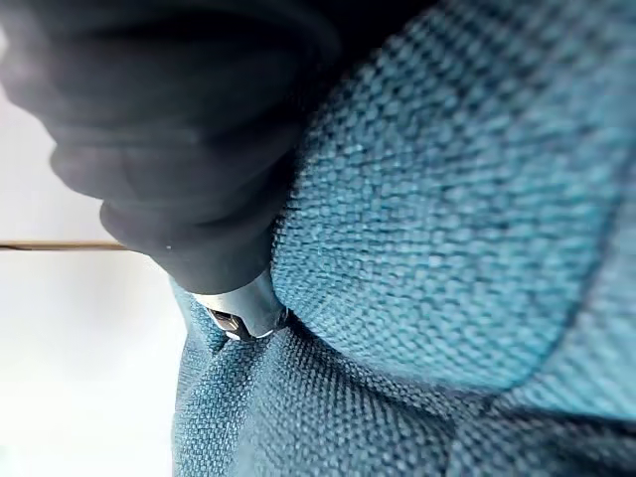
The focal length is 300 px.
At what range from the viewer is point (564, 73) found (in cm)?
2.1

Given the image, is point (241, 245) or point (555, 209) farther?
point (241, 245)

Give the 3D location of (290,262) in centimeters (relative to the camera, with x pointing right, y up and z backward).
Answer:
(-0.3, -0.2, -5.4)

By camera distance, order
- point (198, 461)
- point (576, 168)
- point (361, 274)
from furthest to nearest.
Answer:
point (198, 461)
point (361, 274)
point (576, 168)

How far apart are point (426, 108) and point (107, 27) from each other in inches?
1.38

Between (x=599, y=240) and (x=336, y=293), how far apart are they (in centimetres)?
3.1

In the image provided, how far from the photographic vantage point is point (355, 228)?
0.04 m

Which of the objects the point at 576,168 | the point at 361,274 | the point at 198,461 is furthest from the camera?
the point at 198,461

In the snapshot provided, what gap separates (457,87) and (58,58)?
0.140 ft

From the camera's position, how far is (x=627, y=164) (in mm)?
19

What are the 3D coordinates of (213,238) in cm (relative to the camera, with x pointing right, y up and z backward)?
(-1.8, 0.2, -5.5)

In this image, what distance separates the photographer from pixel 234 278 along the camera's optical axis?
2.53 inches

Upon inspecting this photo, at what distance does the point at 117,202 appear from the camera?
4.8cm

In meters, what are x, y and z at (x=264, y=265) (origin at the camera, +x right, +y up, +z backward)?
(-0.010, -0.003, -0.066)

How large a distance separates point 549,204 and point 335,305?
0.03 m

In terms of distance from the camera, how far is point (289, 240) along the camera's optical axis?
52 mm

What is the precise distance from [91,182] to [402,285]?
0.05 meters

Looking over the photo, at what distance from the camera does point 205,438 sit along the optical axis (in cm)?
7.6

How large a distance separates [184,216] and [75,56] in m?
0.03

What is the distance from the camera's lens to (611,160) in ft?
0.07

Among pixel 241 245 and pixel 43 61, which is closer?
pixel 43 61

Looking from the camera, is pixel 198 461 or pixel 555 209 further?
pixel 198 461

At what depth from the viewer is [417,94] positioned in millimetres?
31
